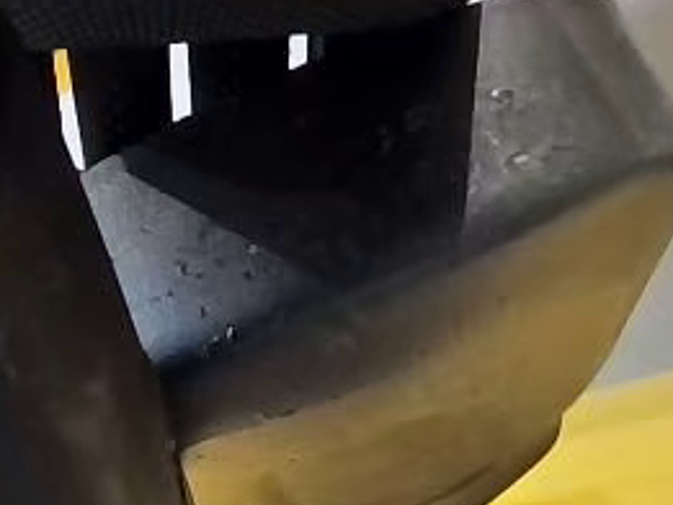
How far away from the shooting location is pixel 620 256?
0.087m

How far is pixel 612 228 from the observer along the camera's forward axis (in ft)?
0.273

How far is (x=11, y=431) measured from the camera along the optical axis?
0.191 ft

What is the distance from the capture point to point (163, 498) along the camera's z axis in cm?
7.4

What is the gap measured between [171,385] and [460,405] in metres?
0.035

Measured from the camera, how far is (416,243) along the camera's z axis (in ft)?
0.256

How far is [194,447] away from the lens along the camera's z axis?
8.1 centimetres

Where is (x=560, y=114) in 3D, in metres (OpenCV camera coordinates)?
(0.020, -0.013, 0.082)

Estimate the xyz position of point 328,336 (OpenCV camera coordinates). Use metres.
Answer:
(-0.001, 0.008, 0.078)

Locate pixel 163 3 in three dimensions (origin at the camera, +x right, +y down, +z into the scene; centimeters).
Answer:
(-1.4, -2.0, 6.1)

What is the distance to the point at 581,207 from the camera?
3.15 inches

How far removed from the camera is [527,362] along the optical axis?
0.094 meters

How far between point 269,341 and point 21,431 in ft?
0.089

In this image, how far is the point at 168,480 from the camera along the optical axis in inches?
2.94
